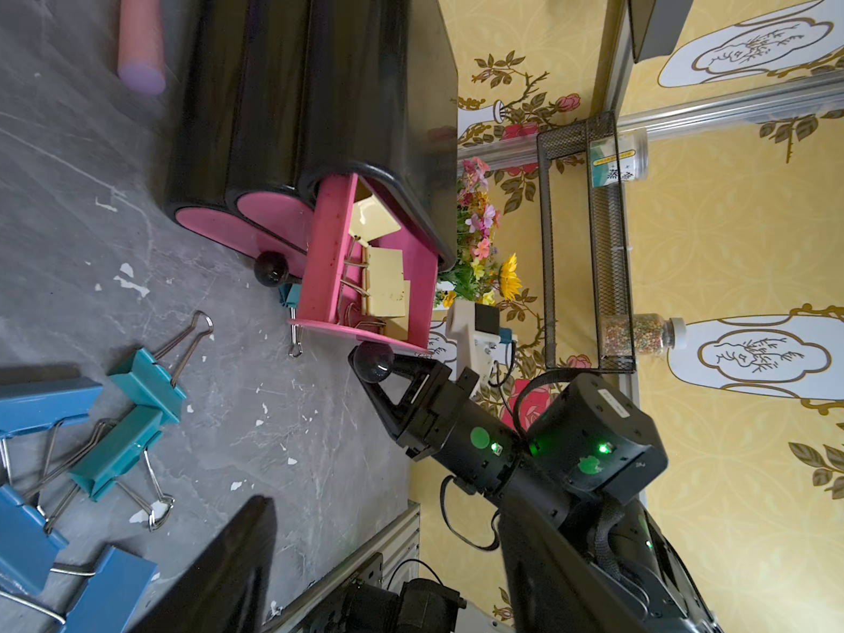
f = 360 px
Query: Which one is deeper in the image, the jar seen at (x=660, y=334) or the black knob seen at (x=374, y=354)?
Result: jar
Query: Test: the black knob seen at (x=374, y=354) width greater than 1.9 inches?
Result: No
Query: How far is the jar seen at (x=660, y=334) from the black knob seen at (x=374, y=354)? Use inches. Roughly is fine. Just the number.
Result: 20
